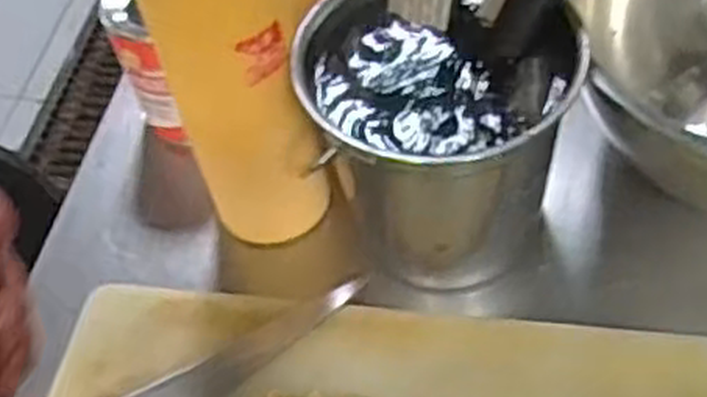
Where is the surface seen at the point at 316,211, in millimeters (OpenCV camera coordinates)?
(-25, 9, 643)

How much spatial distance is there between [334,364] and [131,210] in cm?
19.8

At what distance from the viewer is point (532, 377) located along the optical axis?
1.745 ft

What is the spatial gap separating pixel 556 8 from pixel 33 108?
177.9cm

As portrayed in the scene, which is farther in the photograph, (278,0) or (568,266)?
(568,266)

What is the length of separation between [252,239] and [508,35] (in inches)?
8.63

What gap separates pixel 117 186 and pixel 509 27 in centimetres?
30.9

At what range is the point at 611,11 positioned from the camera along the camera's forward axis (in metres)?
0.61

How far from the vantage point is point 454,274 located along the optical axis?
1.984ft

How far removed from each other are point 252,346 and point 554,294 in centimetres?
19.5

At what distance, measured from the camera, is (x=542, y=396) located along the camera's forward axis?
524 mm

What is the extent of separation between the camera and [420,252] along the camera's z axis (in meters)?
0.58

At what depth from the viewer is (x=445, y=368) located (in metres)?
0.55

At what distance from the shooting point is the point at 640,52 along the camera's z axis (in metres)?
0.63

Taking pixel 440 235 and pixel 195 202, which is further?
pixel 195 202

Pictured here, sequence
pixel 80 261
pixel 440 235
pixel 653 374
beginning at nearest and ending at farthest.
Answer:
pixel 653 374 < pixel 440 235 < pixel 80 261

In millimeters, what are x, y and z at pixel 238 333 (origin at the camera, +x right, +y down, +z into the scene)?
(-71, 83, 588)

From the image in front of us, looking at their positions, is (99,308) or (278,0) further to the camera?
(99,308)

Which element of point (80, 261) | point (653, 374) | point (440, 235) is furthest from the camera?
point (80, 261)

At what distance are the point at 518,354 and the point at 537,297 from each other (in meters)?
0.07

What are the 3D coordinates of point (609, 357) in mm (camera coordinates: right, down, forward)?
(144, 89, 524)

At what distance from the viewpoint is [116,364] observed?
1.889 ft

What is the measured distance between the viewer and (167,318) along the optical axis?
0.60m
